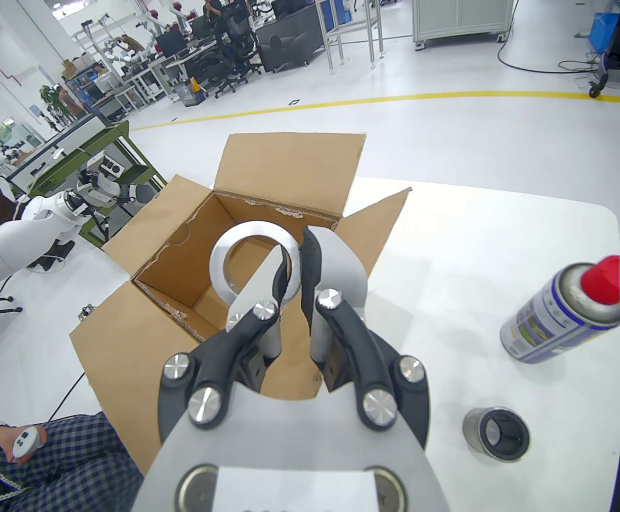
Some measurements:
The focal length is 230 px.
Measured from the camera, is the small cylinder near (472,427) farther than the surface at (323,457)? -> yep
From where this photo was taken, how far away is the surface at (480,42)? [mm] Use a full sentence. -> The distance from the camera to the surface at (480,42) is 2169 mm.
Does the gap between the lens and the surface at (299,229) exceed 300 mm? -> yep
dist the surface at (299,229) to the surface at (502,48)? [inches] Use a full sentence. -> The direct distance between the surface at (299,229) and the surface at (502,48) works out to 123.7 in.
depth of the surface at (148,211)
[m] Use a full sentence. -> Looking through the camera, the surface at (148,211) is about 0.481 m away.
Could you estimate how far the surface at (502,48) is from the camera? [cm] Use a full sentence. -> From where the picture was taken, the surface at (502,48) is about 197.9 cm away.
